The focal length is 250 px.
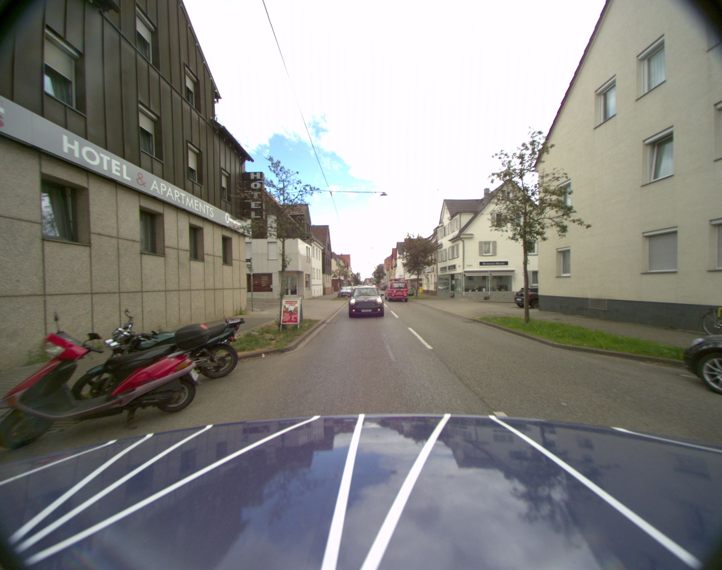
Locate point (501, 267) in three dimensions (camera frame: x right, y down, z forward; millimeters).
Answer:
(13331, -1926, 24278)

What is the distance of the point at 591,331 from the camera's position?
7.70 m

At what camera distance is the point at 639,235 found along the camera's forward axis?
8.49 m

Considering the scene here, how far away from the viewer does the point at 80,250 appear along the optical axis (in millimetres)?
5749

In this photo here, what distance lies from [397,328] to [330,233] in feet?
129

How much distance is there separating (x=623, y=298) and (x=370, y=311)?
945 cm

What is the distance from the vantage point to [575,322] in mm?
9202

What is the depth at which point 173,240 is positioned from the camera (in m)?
8.49

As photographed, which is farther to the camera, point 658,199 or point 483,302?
point 483,302

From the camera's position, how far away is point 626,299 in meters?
8.96

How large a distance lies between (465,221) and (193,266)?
23.5 metres

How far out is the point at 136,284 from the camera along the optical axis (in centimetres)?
712

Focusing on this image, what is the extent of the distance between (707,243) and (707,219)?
66 cm

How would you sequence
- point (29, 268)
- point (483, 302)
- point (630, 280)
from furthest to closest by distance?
point (483, 302)
point (630, 280)
point (29, 268)

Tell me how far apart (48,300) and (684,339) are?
14.6 metres

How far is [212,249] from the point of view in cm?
1072

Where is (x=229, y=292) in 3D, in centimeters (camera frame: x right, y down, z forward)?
(-627, 21, 1192)

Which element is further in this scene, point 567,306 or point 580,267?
point 567,306

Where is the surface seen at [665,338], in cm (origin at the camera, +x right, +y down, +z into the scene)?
(792, 133, 662)

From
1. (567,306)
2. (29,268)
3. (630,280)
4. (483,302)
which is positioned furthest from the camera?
(483,302)

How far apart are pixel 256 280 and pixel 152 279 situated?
18198 millimetres

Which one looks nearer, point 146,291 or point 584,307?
point 146,291

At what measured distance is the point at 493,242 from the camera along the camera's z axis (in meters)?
24.5
